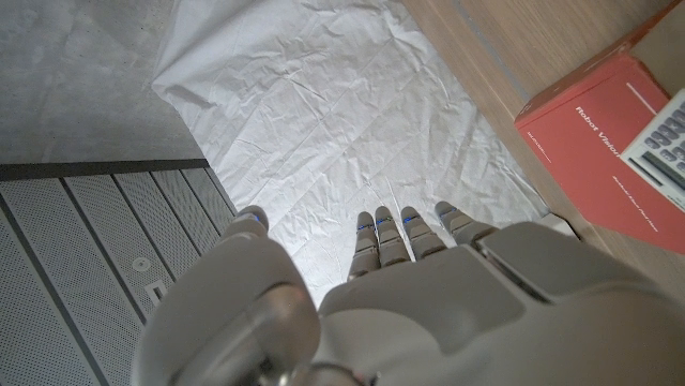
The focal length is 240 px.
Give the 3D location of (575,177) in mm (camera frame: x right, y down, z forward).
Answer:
(275, -30, 282)

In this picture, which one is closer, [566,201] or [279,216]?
[566,201]

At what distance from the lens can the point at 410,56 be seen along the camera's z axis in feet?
2.103

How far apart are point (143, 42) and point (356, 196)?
109.3cm

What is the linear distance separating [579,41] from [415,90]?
46.2cm

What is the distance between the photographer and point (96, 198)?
1217 millimetres

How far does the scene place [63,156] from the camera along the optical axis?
115.3 centimetres

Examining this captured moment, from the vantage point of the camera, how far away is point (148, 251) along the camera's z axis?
50.21 inches

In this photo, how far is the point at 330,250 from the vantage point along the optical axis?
0.803 metres

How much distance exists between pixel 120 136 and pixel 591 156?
1.812 metres

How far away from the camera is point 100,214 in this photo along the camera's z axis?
1.189 meters

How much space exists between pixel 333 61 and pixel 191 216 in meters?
1.406

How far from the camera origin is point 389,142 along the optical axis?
27.17 inches

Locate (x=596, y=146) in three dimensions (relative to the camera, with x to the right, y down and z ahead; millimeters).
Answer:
(226, -48, 211)

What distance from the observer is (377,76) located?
0.675 metres

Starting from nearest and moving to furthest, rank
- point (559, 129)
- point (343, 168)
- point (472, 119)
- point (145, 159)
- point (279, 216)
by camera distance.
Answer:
1. point (559, 129)
2. point (472, 119)
3. point (343, 168)
4. point (279, 216)
5. point (145, 159)

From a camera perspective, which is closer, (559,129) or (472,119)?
(559,129)

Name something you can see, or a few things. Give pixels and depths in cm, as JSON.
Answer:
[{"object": "red book", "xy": [599, 139], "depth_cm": 20.2}]
